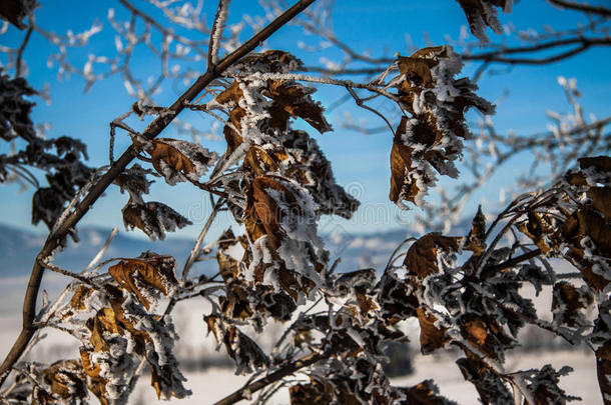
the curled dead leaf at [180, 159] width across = 1.3 inches.
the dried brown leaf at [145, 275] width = 1.8 inches.
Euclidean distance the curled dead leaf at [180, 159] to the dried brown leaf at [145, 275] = 4.0 inches.
